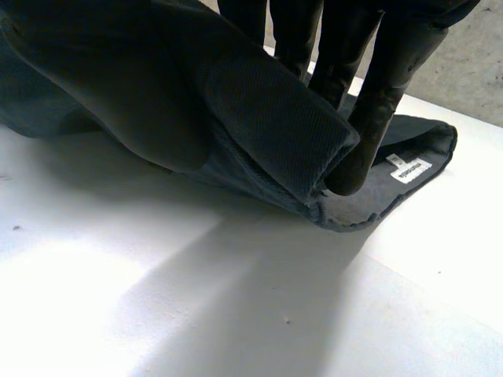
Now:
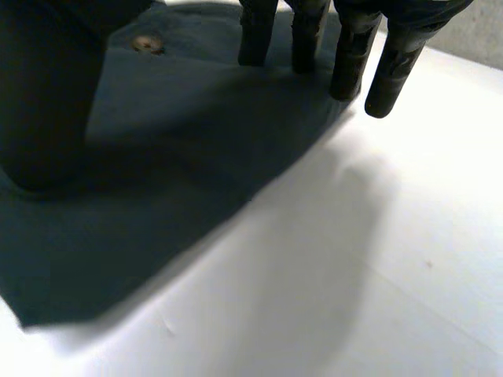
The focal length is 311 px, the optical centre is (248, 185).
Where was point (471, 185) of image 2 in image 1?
[457, 213]
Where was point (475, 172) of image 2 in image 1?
[458, 202]
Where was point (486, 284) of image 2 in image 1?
[479, 284]
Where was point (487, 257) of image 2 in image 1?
[477, 265]
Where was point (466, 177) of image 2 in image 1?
[452, 206]
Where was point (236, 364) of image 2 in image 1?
[334, 342]
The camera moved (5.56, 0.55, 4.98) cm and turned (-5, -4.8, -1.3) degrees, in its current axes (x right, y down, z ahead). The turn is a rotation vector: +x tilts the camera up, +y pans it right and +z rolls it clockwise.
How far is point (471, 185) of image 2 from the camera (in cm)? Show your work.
Same point in image 1: (457, 213)
Lens distortion: small
Without the rotation = (457, 213) rotated by (5, 4.8, 1.3) degrees = (496, 192)
Disparity in x = 496 - 471 = 25 px
Pixels from centre = 496 - 248 = 248 px
Depth = (focal length · move right - pixels from centre · move ahead) / disparity = (311 · 5.56 - 248 · 4.98) / 25 = (1729.16 - 1235.04) / 25 = 494.12 / 25 = 19.8 cm
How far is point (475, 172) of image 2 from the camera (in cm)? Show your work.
Same point in image 1: (458, 202)
Lens distortion: small
Without the rotation = (458, 202) rotated by (5, 4.8, 1.3) degrees = (498, 180)
Disparity in x = 498 - 475 = 23 px
Pixels from centre = 498 - 248 = 250 px
Depth = (focal length · move right - pixels from centre · move ahead) / disparity = (311 · 5.56 - 250 · 4.98) / 23 = (1729.16 - 1245) / 23 = 484.16 / 23 = 21.1 cm
